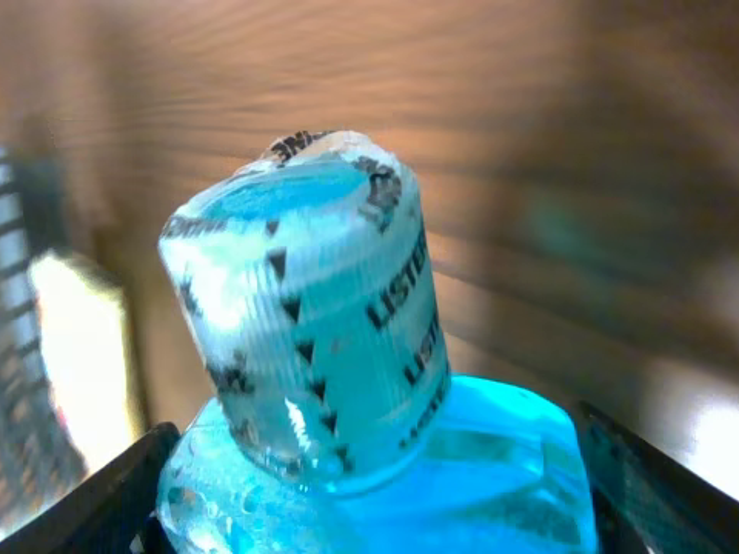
range to pixel (x=299, y=457)	6.6 cm
pixel (x=350, y=343) distance to camera	6.1 cm
z offset pixel (x=317, y=119) from pixel (x=205, y=507)	10.6 cm
further back: pixel (x=615, y=393) or pixel (x=701, y=59)	pixel (x=615, y=393)
